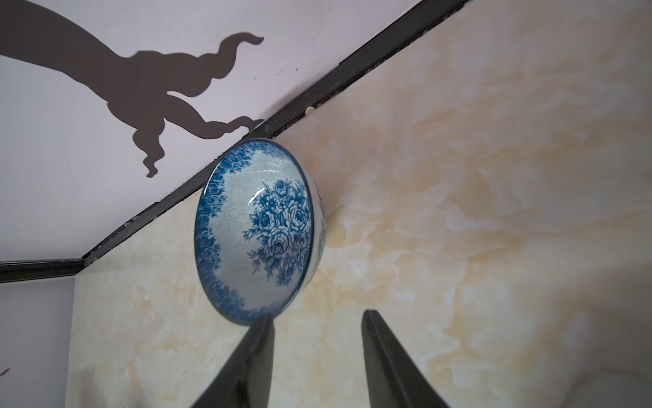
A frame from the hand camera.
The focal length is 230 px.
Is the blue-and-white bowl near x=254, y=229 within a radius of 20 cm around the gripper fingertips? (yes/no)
Yes
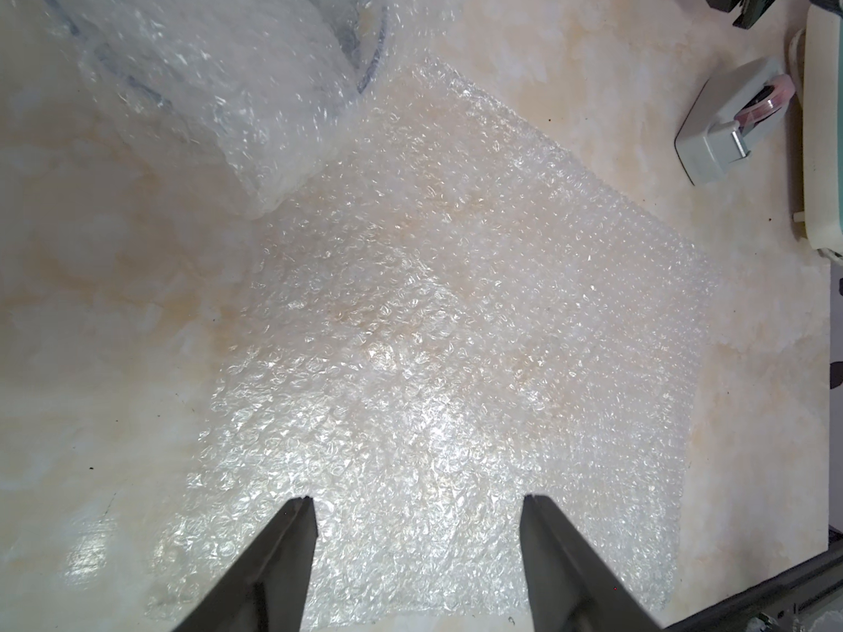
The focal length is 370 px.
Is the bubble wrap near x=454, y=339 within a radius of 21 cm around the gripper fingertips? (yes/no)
Yes
